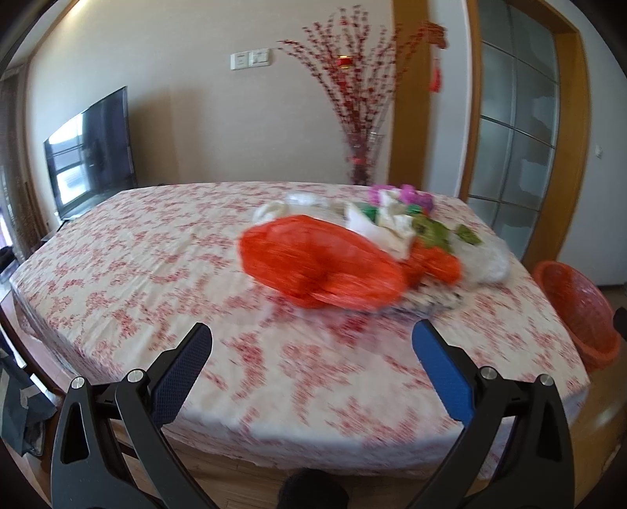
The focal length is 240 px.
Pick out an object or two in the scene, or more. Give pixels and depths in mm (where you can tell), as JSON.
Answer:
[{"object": "big orange bag", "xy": [314, 262], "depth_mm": 239}, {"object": "basket", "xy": [576, 302]}, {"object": "clear bag", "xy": [486, 259]}, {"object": "TV", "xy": [90, 153]}, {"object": "floral-clothed table", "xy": [157, 274], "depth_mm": 289}]

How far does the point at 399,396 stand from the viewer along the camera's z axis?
16.4 centimetres

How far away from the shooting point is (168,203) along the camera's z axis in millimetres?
536

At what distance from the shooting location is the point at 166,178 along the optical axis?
110.2 cm

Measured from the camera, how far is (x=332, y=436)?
0.139 metres

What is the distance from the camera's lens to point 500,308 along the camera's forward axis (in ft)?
0.778

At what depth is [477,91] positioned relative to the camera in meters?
0.682

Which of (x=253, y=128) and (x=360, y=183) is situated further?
(x=253, y=128)

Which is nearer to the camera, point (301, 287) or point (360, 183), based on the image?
point (301, 287)

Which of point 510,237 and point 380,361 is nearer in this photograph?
point 380,361

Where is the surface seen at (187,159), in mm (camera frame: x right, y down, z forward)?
(-631, -478, 1038)

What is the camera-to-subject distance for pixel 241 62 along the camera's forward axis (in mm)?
763

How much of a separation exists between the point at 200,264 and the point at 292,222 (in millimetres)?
162

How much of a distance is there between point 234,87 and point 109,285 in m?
0.967

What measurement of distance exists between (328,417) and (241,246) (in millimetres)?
164

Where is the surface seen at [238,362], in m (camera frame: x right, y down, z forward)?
(-0.066, 0.095, 0.192)

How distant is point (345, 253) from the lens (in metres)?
0.242

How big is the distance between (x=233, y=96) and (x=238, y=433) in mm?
1137
